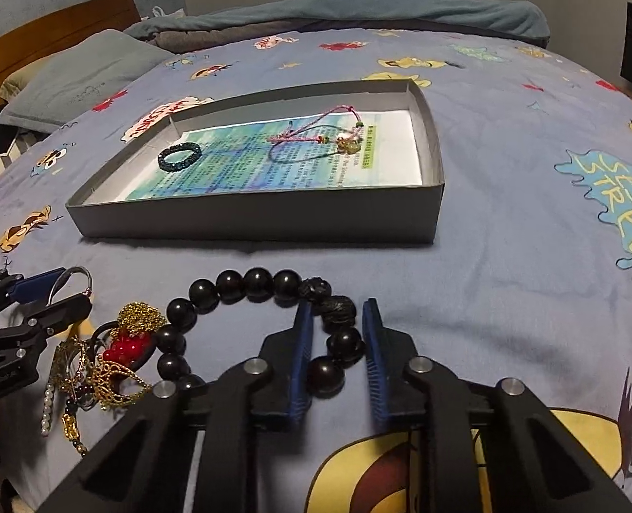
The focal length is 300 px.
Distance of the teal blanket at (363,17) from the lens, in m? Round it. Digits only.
0.82
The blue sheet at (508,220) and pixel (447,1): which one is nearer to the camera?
blue sheet at (508,220)
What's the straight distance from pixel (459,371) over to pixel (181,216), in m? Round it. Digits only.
0.16
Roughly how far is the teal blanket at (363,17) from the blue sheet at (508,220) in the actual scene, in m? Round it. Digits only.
1.08
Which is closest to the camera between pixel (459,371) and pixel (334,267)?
pixel (459,371)
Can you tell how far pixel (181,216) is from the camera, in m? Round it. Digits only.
0.16
